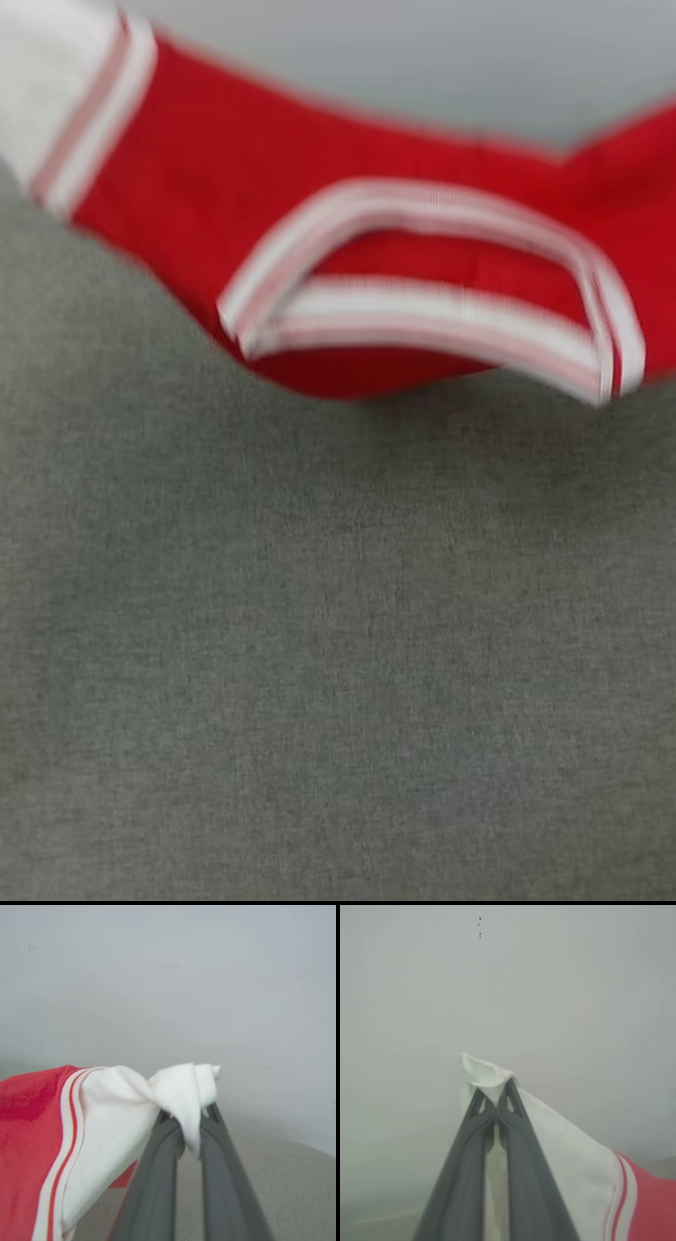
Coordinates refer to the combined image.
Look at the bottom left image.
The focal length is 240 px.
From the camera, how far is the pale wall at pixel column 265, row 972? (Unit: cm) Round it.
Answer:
It's roughly 43 cm from the lens.
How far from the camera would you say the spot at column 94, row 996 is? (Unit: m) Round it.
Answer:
0.55 m.
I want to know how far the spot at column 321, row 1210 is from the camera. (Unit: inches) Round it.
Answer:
The camera is 14 in from the spot at column 321, row 1210.
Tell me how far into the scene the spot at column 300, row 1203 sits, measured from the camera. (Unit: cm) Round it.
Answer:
Around 36 cm.
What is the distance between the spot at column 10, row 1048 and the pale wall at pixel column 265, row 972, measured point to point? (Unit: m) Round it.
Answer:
Estimated: 0.71 m.
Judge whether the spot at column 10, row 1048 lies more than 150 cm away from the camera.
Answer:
Nope
